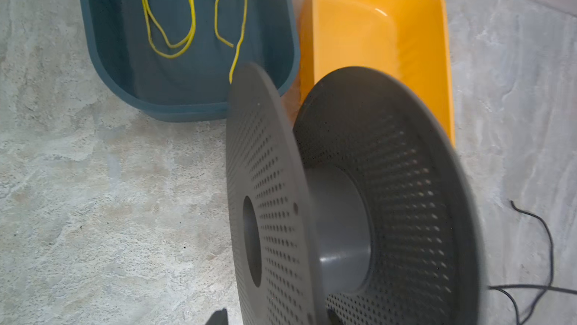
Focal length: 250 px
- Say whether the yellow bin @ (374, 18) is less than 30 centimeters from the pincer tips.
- No
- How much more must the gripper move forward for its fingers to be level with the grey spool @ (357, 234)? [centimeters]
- 4.5 centimeters
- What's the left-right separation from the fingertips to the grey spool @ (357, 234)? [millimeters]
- 46 millimeters to the right
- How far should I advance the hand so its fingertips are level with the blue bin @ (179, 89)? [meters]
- 0.202 meters
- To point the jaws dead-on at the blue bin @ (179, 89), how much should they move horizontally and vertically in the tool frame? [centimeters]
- 9.3 centimeters to the left and 5.1 centimeters up
